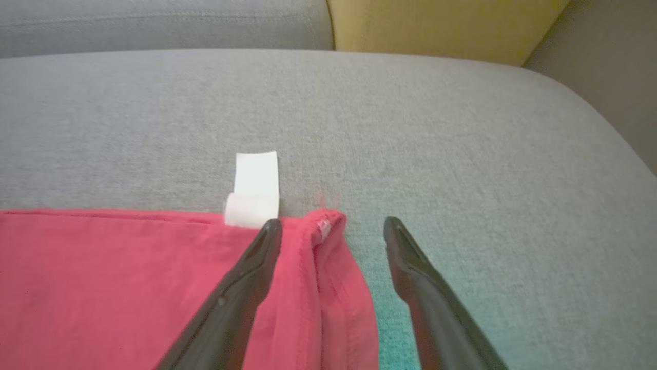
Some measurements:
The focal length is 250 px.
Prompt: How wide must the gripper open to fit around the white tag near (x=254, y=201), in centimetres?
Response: 2.5 cm

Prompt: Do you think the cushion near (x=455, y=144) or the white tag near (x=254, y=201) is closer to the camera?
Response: the white tag

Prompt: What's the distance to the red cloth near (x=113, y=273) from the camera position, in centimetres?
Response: 11.5 cm

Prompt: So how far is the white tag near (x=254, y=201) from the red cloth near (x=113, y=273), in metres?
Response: 0.073 m

